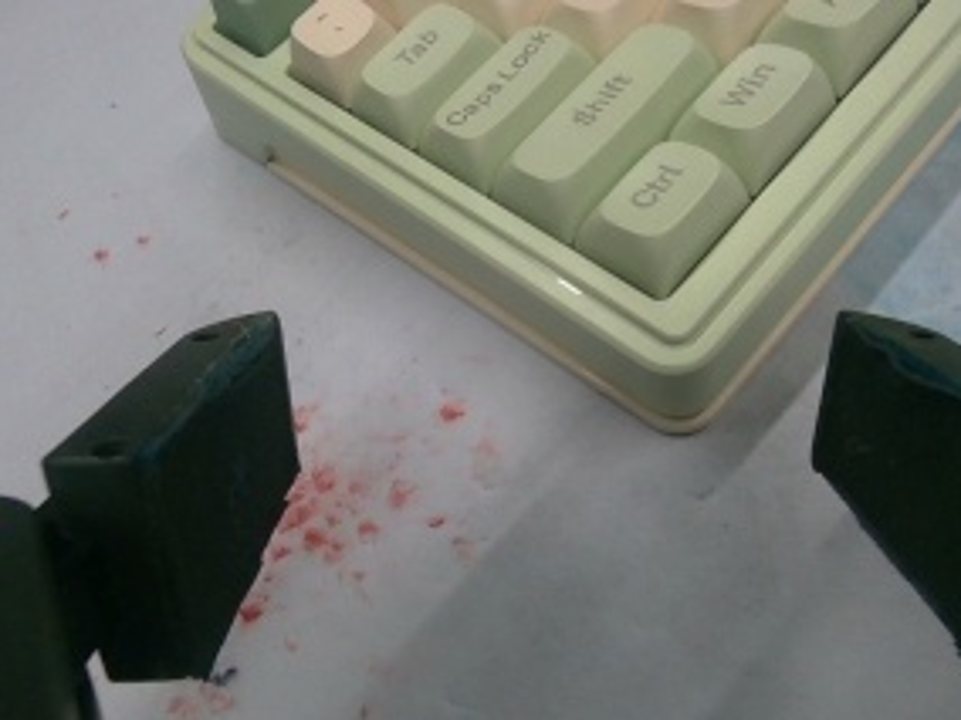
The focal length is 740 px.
Does the Ctrl key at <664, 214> have to shift right or left so it's in the horizontal middle of the photo? -> left
Is the Ctrl key wider than a width of 44 mm? (Y/N) -> N
Considering the location of the keyboard at <631, 160>, what displacement along the camera's left/right, up/down and forward/back would the Ctrl key at <664, 214> need to reach it? (Unit: millimetres) -> left: 3 mm; up: 12 mm; forward: 11 mm
